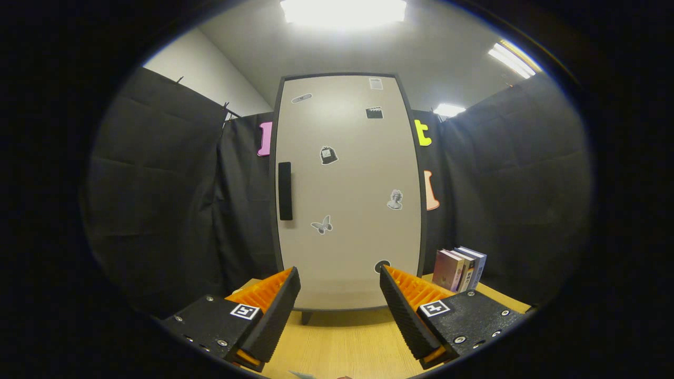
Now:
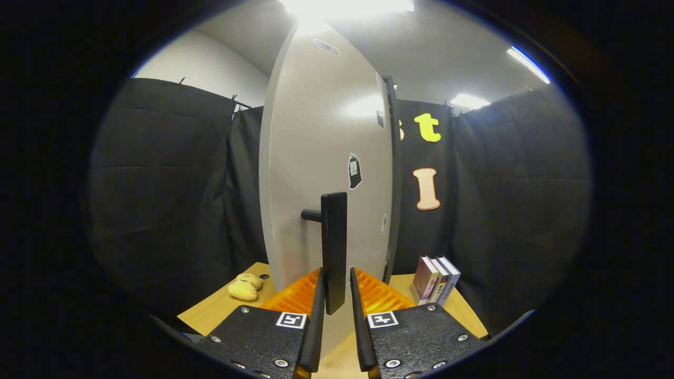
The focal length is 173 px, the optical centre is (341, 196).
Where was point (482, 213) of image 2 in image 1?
[479, 207]
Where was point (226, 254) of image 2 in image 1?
[216, 270]
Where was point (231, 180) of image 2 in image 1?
[223, 190]
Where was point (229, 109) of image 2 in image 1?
[220, 117]
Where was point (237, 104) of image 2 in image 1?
[228, 112]
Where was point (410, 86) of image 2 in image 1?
hidden
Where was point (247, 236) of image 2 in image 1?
[240, 249]
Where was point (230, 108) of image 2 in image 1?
[221, 115]
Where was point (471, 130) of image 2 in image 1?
[458, 131]
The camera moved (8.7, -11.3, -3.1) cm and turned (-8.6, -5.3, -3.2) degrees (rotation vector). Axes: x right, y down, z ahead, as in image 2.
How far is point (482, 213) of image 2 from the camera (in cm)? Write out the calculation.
Match in image 1: (479, 207)
Lens distortion: too large to triangulate
Depth ≈ 80.6 cm
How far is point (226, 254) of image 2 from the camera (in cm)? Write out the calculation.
Match in image 1: (216, 270)
Lens distortion: too large to triangulate
Depth ≈ 96.5 cm
